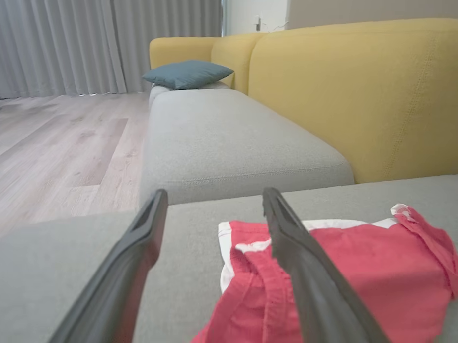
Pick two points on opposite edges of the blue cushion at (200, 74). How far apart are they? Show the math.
Real size ≈ 64.3 cm
Opposite edges: (142, 76), (233, 73)
Size in the image = √((233 - 142)² + (76 - 73)²) = 91 px
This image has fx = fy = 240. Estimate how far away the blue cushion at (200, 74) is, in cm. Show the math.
Depth = focal length × real size / size in the image = 240 × 64.3 / 91 = 169.6 cm
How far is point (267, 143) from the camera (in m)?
0.674
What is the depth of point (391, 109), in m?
0.567
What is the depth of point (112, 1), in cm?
293.6
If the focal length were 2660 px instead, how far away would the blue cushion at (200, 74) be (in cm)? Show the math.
Depth = focal length × real size / size in the image = 2660 × 64.3 / 91 = 1879.5 cm
